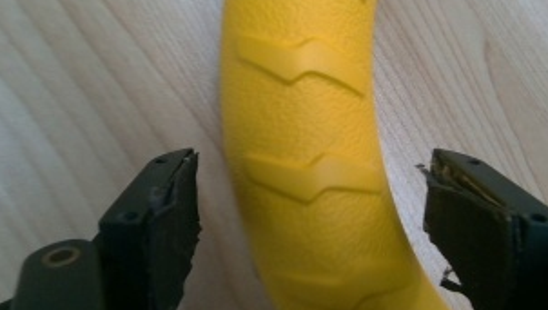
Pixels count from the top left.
Q1. the point at 253,180 vs the point at 539,164, which is further away
Answer in a sentence.
A1. The more distant is the point at 539,164.

Q2. Guess how far the point at 472,73 is from the lens. Tell me briefly.
A2. Close to 13.4 cm.

Q3. How far back from the lens is the point at 380,234? Answer in a sentence.
A3. I'd say 9.0 cm.

Q4. How distant is the point at 380,234 from the point at 472,73? Answer in a sentence.
A4. That's roughly 7.8 cm.

Q5. In three-dimensional space, how far apart are the point at 198,4 and the point at 11,185? Tell me briefly.
A5. Looks like 8.1 cm.

Q6. Is the point at 153,265 nearer the camera than the point at 11,185, or is it the reverse? Answer in a sentence.
A6. It's the point at 153,265.

Q7. Work out how far the point at 198,4 is from the camera's viewpoint. Tell me briefly.
A7. Somewhere near 12.6 cm.

Q8. Can you estimate how far the point at 253,180 is from the point at 153,265? Answer in a sentence.
A8. I get 3.3 cm.

